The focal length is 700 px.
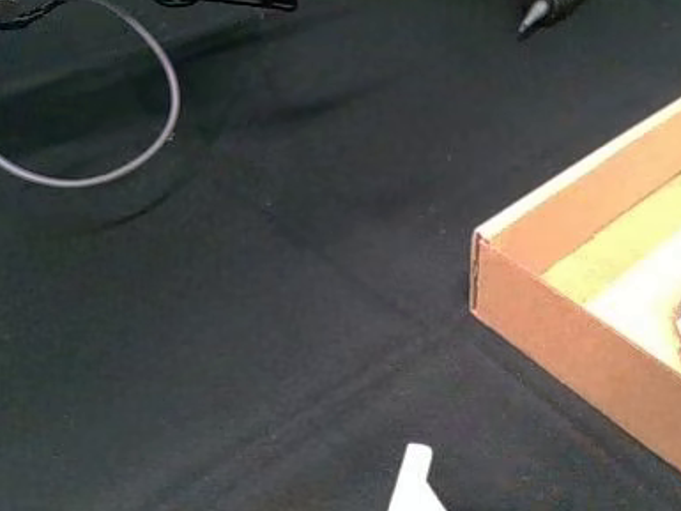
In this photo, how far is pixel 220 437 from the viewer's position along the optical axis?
0.746 feet

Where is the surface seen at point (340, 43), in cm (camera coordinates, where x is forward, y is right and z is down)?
(42.1, 0.1, -12.4)

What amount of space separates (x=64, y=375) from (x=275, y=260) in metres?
0.090

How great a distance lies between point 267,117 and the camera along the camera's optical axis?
14.41 inches

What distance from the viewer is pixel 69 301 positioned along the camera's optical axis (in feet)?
0.917

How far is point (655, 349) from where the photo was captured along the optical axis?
237mm

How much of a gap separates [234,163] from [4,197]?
0.105 metres

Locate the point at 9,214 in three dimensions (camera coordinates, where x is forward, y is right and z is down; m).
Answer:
(0.322, -0.147, -0.017)

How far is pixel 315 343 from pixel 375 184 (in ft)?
0.312

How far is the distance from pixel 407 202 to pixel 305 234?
48 mm

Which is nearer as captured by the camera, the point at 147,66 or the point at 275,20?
the point at 147,66

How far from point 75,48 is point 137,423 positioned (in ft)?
0.917

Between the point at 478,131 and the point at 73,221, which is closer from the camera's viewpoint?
the point at 73,221

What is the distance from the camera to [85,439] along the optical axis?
9.11 inches

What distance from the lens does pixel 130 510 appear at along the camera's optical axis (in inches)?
8.30

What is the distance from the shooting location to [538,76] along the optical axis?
381 millimetres

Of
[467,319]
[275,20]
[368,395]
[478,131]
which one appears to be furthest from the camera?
[275,20]

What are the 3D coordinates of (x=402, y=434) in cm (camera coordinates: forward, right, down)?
(22.3, 2.0, 5.8)

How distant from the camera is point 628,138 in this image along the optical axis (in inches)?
10.42

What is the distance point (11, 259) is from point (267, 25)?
8.73 inches

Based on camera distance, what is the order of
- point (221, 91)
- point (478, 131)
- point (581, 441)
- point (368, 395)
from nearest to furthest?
point (581, 441)
point (368, 395)
point (478, 131)
point (221, 91)

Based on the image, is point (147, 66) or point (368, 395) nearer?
point (368, 395)

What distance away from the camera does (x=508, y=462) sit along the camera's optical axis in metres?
0.211
